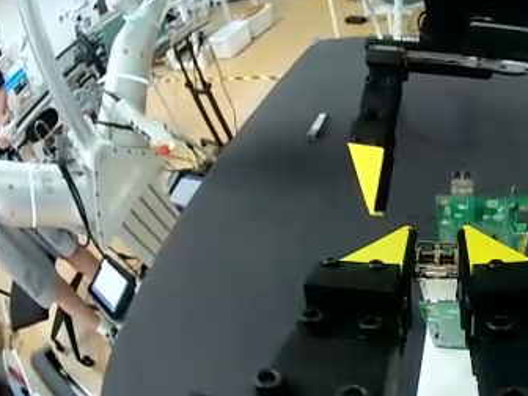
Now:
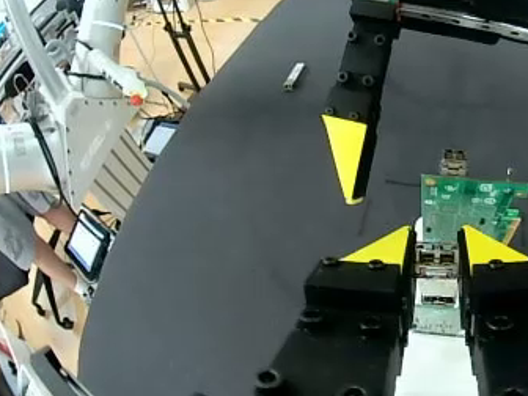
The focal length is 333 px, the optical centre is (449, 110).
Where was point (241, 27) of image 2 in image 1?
[260, 84]
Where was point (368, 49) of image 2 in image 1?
[382, 90]
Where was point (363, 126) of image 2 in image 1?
[381, 150]
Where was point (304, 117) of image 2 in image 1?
[328, 163]
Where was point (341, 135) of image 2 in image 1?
[363, 158]
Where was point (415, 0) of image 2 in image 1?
[418, 47]
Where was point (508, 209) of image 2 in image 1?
[516, 224]
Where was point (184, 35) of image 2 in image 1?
[205, 92]
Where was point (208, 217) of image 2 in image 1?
[239, 253]
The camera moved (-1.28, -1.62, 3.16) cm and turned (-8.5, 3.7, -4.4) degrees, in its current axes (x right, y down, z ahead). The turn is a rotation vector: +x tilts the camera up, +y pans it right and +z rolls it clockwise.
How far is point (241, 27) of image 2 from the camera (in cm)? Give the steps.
Match in image 1: (260, 84)
Lens distortion: too large to triangulate
Depth by eye ~ 196.7 cm
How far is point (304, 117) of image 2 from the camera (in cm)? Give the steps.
Match in image 1: (328, 163)
Lens distortion: too large to triangulate
Depth by eye ~ 41.2 cm
